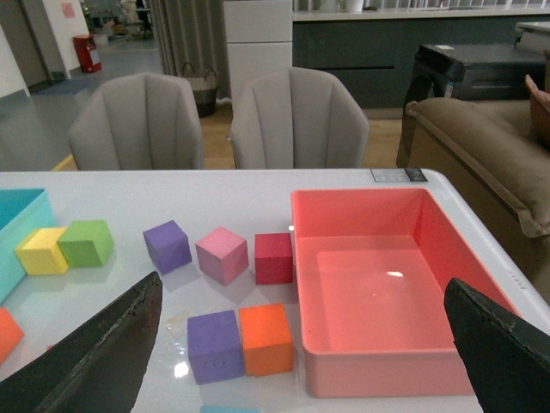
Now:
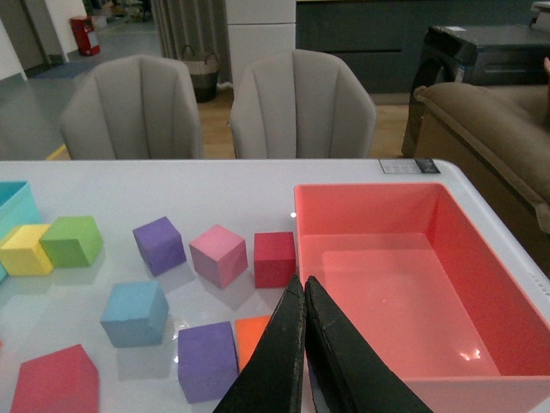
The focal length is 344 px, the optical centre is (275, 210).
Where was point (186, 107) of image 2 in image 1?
[189, 122]
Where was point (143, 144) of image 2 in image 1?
[147, 157]
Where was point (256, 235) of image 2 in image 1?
[256, 235]
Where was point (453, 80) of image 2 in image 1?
[442, 95]
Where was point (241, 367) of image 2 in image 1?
[244, 349]
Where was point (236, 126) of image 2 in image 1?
[236, 139]
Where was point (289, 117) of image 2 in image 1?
[286, 130]
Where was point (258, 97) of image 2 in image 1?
[257, 112]
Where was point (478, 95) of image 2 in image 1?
[465, 109]
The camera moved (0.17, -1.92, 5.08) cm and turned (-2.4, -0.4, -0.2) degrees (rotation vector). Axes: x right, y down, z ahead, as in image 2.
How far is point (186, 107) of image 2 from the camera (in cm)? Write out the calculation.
Match in image 1: (189, 122)
Lens distortion: small
Corrected for the turn = (189, 122) rotated by (2.4, 0.4, 0.2) degrees = (191, 106)
Shift in x = 191 - 186 = 5 px, too small to triangulate
Depth ≈ 111.2 cm
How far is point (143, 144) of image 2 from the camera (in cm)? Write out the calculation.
Match in image 1: (147, 157)
Lens distortion: small
Corrected for the turn = (147, 157) rotated by (2.4, 0.4, 0.2) degrees = (149, 142)
Shift in x = 149 - 143 = 6 px, too small to triangulate
Depth ≈ 125.7 cm
